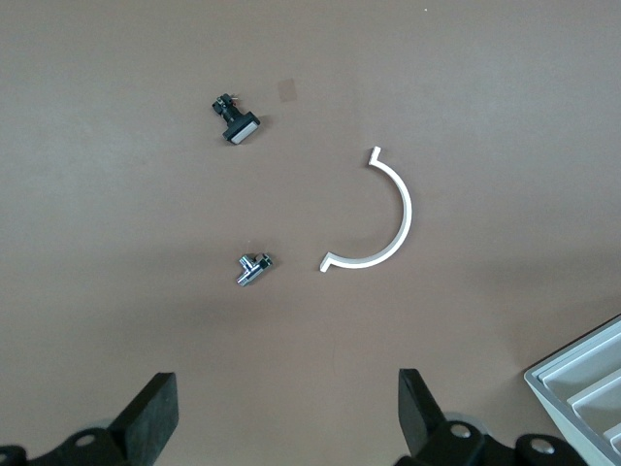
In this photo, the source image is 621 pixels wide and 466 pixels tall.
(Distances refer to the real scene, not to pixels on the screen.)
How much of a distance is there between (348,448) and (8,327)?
0.586m

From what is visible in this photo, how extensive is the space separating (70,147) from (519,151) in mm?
649

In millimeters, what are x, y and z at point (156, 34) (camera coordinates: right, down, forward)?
(-217, -280, 515)

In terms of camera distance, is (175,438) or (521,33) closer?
(521,33)

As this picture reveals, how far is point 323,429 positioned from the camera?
61.6 cm

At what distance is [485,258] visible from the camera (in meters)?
0.559

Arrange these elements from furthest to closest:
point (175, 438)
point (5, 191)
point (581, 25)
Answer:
point (175, 438) > point (5, 191) > point (581, 25)

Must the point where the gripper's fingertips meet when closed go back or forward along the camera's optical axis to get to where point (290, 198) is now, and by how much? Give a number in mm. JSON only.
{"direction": "forward", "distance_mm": 386}

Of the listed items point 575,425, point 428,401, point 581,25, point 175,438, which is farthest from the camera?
point 175,438

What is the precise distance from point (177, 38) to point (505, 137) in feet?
1.568

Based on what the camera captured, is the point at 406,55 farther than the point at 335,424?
No

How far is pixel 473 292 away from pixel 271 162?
0.361 meters

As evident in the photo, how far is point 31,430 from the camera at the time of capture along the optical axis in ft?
2.068

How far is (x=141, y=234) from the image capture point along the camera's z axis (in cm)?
56.6

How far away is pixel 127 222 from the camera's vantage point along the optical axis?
56.3 cm

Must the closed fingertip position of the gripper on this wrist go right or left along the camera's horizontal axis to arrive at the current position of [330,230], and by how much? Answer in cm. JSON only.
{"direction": "right", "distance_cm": 3.5}

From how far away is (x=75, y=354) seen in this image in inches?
23.76

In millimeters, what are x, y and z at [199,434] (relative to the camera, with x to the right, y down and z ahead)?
(-191, 329, 624)

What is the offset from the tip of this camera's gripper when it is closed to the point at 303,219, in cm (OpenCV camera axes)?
(-0.5, -8.8, 39.1)

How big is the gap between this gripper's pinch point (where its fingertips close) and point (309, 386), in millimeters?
474

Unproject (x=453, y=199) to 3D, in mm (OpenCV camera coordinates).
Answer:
(203, -55, 544)

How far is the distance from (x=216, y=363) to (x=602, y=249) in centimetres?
61.2

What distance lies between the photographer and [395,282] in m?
0.569

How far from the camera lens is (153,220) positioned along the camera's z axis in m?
0.562

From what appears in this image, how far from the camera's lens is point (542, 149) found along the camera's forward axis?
528 millimetres

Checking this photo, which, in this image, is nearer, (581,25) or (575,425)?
(575,425)

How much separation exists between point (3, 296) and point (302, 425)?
1.704 ft
